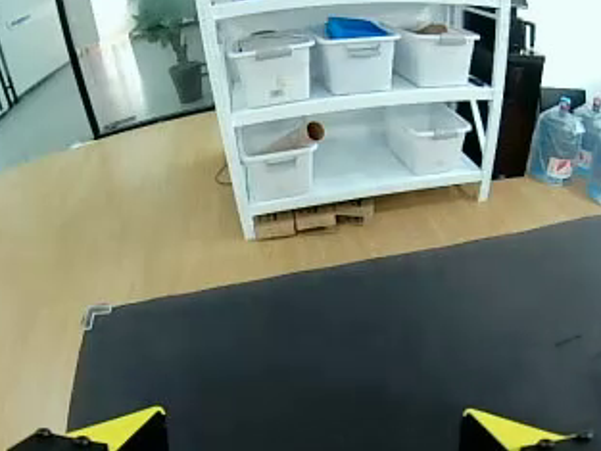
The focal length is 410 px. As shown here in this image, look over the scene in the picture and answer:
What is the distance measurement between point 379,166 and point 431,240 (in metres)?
0.418

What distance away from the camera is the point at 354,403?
1.107 feet

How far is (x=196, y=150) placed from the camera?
250.5cm

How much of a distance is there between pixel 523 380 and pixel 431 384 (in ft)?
0.316

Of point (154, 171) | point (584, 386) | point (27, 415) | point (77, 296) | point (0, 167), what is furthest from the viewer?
point (0, 167)

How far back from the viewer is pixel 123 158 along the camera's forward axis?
8.455 feet

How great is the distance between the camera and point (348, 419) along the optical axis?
1.064 feet

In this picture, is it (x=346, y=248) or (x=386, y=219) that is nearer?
(x=346, y=248)

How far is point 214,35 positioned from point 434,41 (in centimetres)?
80.2

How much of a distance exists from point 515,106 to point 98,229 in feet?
7.122

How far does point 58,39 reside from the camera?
8.023ft

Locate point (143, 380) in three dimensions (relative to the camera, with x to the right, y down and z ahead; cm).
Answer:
(-16.4, 15.6, 37.1)

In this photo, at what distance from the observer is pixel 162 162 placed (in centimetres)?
243.8

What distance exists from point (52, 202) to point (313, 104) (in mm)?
1826

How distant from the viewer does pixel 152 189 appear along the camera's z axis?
2183 millimetres

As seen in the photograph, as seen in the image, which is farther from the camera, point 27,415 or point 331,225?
point 331,225

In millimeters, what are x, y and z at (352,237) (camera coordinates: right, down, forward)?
(216, 47, 1683)

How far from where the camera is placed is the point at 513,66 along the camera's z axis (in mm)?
1567

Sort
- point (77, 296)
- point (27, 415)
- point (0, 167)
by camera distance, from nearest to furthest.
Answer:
point (27, 415) → point (77, 296) → point (0, 167)

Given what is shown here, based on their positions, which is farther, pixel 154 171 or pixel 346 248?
pixel 154 171

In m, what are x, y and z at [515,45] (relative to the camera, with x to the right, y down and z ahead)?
(1.018, -0.900, 1.615)

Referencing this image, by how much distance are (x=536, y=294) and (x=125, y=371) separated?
474mm

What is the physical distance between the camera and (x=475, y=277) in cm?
44.7
